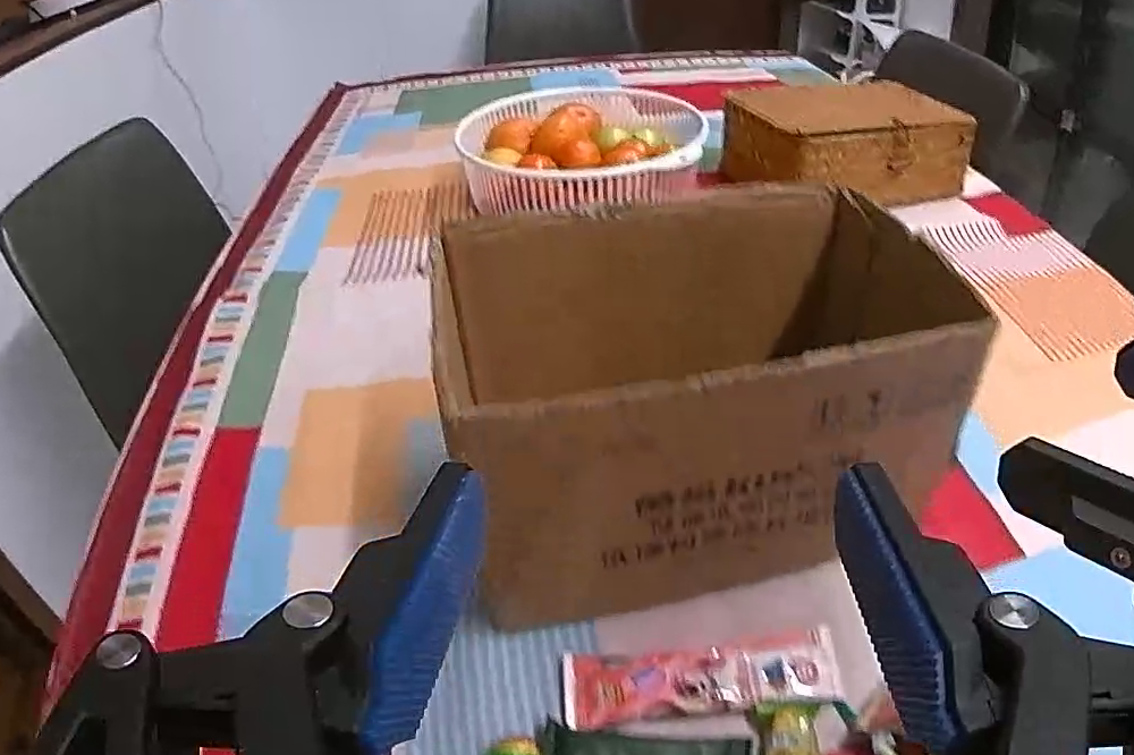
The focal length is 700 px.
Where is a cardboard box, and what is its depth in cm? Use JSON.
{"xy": [701, 388], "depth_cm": 24.2}
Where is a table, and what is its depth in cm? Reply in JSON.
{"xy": [305, 456], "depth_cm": 40.1}
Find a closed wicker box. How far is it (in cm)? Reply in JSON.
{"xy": [848, 145], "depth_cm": 64.5}
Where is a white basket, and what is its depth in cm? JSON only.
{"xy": [578, 161], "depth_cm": 62.1}
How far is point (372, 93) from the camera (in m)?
1.087
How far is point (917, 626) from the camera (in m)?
0.079
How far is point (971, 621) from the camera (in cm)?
7.7
